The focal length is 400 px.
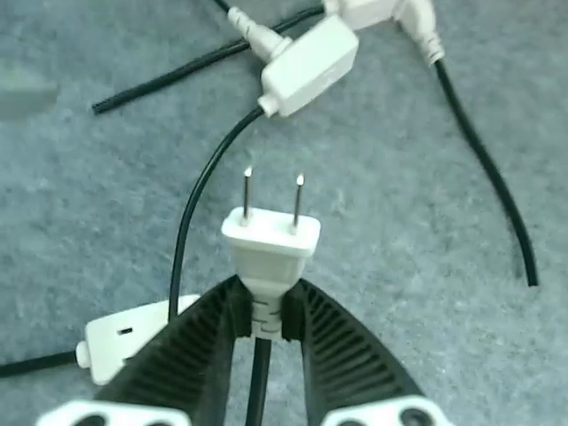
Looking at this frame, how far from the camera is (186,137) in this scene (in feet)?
0.673

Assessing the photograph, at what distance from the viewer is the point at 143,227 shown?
0.195 m

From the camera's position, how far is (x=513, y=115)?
0.224 metres

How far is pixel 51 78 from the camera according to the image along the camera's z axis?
20.5cm

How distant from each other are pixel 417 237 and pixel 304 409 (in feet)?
0.325

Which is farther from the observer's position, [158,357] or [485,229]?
[485,229]

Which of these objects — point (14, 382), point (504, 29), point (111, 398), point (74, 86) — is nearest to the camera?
point (111, 398)

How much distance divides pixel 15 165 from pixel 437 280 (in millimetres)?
215

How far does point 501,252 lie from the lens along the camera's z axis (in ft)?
0.679

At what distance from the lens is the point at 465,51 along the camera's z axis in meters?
0.229

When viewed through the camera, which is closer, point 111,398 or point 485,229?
point 111,398

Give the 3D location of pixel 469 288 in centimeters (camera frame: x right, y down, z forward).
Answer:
(8.7, 3.8, 20.2)

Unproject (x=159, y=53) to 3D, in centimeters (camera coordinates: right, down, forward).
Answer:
(-7.2, -8.4, 21.2)

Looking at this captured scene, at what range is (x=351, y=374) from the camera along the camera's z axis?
87 mm

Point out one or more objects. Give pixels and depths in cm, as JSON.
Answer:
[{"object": "white two-prong plug", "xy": [271, 242], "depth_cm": 9.9}, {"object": "white outlet socket", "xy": [311, 62], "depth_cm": 18.9}]

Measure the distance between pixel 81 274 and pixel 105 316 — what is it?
0.075ft

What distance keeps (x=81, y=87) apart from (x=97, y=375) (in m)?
0.140

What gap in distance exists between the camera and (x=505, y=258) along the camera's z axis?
0.677 feet
